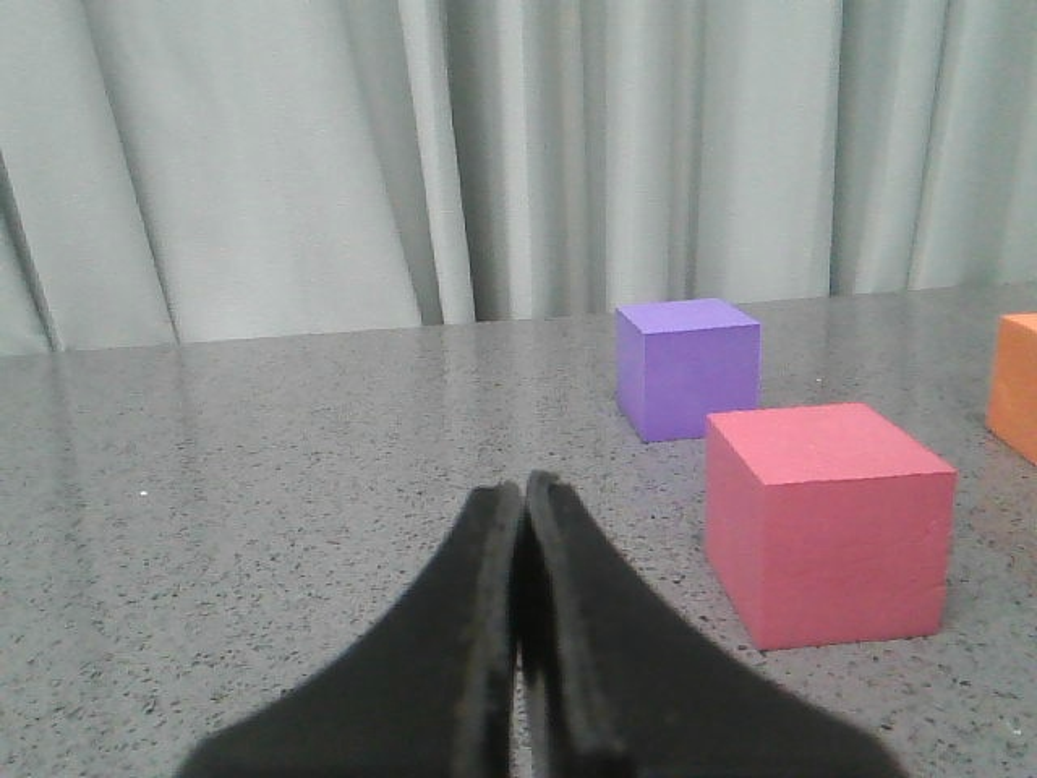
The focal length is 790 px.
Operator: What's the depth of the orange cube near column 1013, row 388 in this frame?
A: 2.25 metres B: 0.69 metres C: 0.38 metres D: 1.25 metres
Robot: C: 0.38 metres
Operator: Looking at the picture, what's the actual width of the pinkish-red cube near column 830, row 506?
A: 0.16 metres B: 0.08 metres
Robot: B: 0.08 metres
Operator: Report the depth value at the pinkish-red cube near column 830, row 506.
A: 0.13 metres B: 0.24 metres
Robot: B: 0.24 metres
